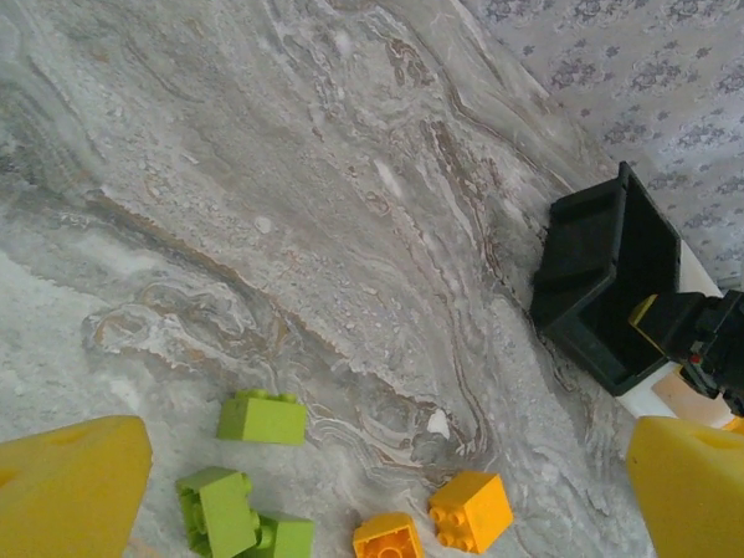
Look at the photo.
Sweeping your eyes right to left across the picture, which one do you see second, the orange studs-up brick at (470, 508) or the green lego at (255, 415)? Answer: the green lego
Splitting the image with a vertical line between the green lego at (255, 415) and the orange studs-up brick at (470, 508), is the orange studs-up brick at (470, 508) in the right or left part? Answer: right
